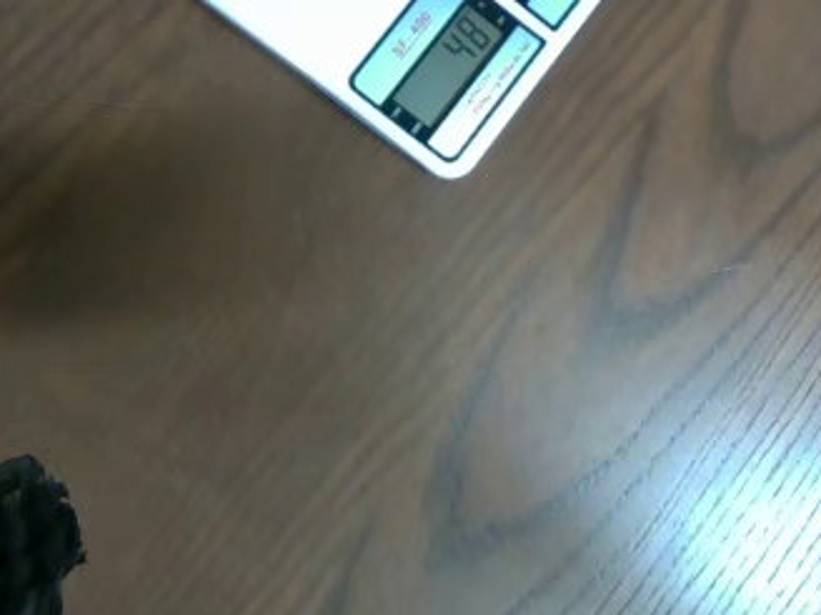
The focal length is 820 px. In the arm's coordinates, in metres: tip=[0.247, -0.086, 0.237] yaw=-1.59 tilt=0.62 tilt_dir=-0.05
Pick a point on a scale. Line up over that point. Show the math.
Scale: pixel (419, 1)
Going straight down, the gripper lands at: (442, 411)
Offset right in the picture ≈ -0.011 m
Offset up in the picture ≈ 0.170 m
Picture right, in the arm's axes = (cos(yaw), sin(yaw)) = (cos(-1.59), sin(-1.59)) = (-0.019, -1.000)
Picture up, in the arm's axes = (-sin(yaw), cos(yaw)) = (1.000, -0.019)
Move = offset right · picture right + offset up · picture up = -0.011 · (-0.019, -1.000) + 0.170 · (1.000, -0.019) = (0.170, 0.008) m
Goal = tip + move = (0.247, -0.086) + (0.170, 0.008) = (0.417, -0.078) m
Length of the move = √(0.170² + 0.008²) = 0.170 m
Already lined up (within 0.02 m)? 0.170 ≥ 0.02, so no
